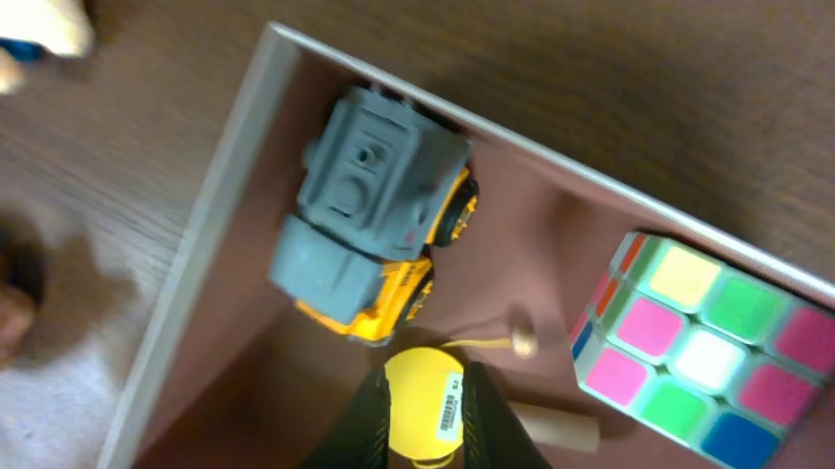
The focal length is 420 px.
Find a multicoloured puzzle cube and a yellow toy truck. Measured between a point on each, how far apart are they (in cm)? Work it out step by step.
Multicoloured puzzle cube: pixel (702, 349), depth ≈ 12.8 cm
Yellow toy truck: pixel (389, 186), depth ≈ 14.1 cm
Gap in the image plane ≈ 10.9 cm
Depth gap = 14.1 - 12.8 = 1.3 cm
Straight-line distance = sqrt(gap in the image plane^2 + depth gap^2) = sqrt(10.9^2 + 1.3^2) = 11.0 cm
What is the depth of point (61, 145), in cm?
27.4
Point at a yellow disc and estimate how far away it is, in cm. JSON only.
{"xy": [419, 369], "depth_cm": 19.9}
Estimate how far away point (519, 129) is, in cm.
19.6
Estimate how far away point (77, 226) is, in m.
0.27
